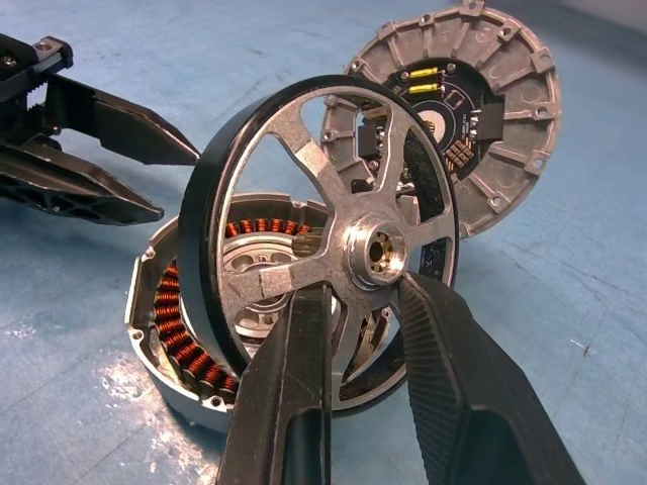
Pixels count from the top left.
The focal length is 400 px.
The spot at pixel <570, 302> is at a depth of 19.4 cm.
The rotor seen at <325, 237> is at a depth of 9.8 cm.
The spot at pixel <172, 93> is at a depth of 27.7 cm.
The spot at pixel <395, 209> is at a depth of 10.8 cm.
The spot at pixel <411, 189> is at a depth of 13.6 cm.
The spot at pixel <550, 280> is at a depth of 20.2 cm.
